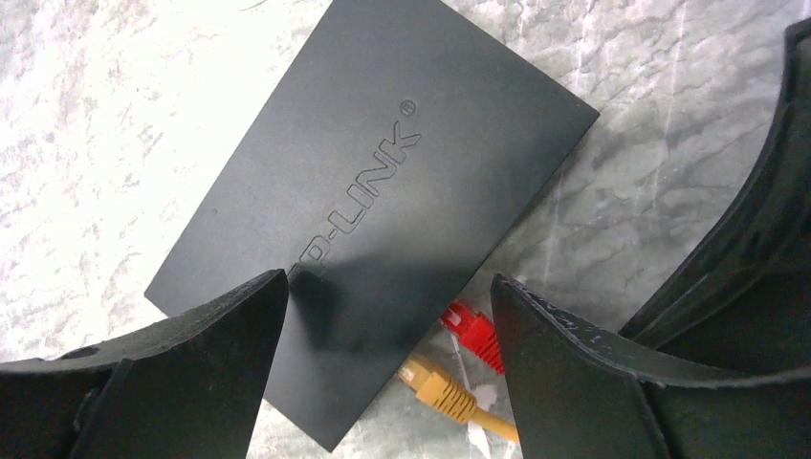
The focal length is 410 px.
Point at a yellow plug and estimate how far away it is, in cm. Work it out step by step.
Position in the image: (443, 394)
Endpoints: (451, 417), (468, 392)
Apparent span = √((468 − 451)² + (417 − 392)²) = 30 px
Real span ≈ 1.2 cm
Distance = focal length × real span / apparent span = 410 × 1.2 / 30 = 16.4 cm
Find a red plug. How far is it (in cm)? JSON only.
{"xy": [466, 322], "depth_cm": 15.5}
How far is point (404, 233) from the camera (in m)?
0.148
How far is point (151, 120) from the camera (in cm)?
18.9
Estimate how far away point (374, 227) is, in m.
0.149
